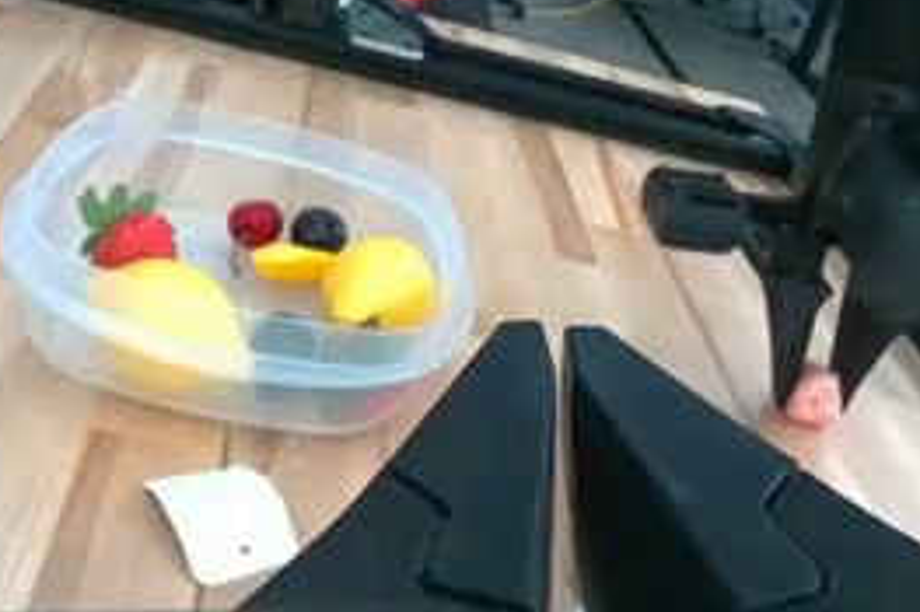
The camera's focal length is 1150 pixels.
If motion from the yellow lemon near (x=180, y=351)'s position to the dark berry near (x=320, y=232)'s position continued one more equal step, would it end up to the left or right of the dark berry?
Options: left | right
right

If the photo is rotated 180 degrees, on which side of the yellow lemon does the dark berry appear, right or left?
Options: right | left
left

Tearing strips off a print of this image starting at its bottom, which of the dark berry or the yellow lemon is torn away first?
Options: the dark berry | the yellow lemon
the yellow lemon

